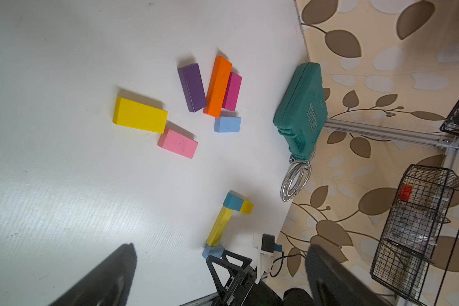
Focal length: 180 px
I'm curious how wide the small yellow block located at (134, 114) is. Use cm.
=> The breadth of the small yellow block located at (134, 114) is about 2.9 cm.
Determine whether the purple block located at (190, 78) is narrower than 7.2 cm.
=> yes
How much distance separates the camera from the purple block located at (190, 78) in cm?
=> The purple block located at (190, 78) has a depth from the camera of 25.5 cm.
What is the distance between the purple block located at (190, 78) and the small yellow block located at (134, 114), measured point to point in cm?
=> The 3D distance between the purple block located at (190, 78) and the small yellow block located at (134, 114) comes to 9.3 cm.
What's the length of the vector from the teal block located at (233, 202) to the orange bar located at (222, 68) in cm?
=> The teal block located at (233, 202) and the orange bar located at (222, 68) sit about 27.1 cm from each other.
